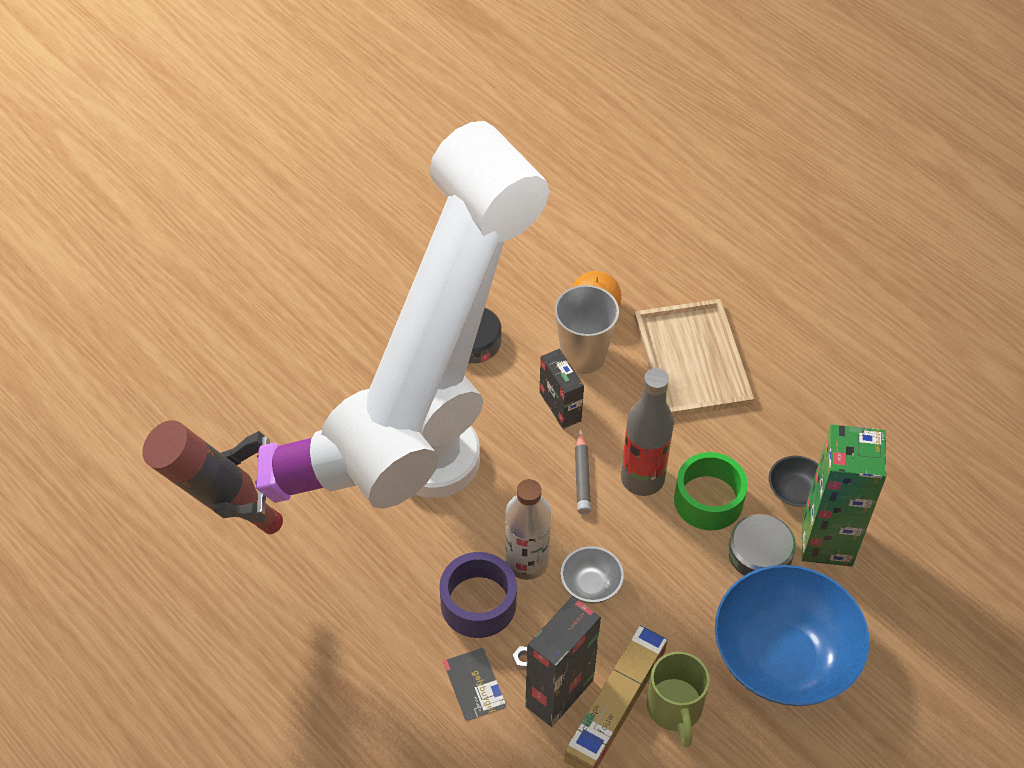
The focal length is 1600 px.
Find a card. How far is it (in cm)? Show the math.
Pixel: (474, 684)
Endpoints: (463, 654), (485, 713)
Size in pixels = √((485 - 463)² + (713 - 654)²) = 63 px
Physical size ≈ 8.1 cm
Distance from the camera = focal length · physical size / size in pixels = 1600 · 8.1 / 63 = 205.7 cm
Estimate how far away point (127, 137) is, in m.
2.524
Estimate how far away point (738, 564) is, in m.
2.067
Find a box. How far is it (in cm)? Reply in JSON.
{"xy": [615, 700], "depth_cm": 193.9}
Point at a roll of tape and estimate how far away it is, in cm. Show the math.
Pixel: (477, 569)
Endpoints: (478, 552), (478, 637)
Size in pixels = 637 - 552 = 85 px
Physical size ≈ 10.7 cm
Distance from the camera = focal length · physical size / size in pixels = 1600 · 10.7 / 85 = 201.4 cm
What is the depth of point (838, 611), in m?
2.015
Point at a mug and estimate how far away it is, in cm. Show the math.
Pixel: (677, 693)
Endpoints: (667, 729), (686, 653)
Size in pixels = √((686 - 667)² + (729 - 653)²) = 78 px
Physical size ≈ 9.6 cm
Distance from the camera = focal length · physical size / size in pixels = 1600 · 9.6 / 78 = 196.9 cm
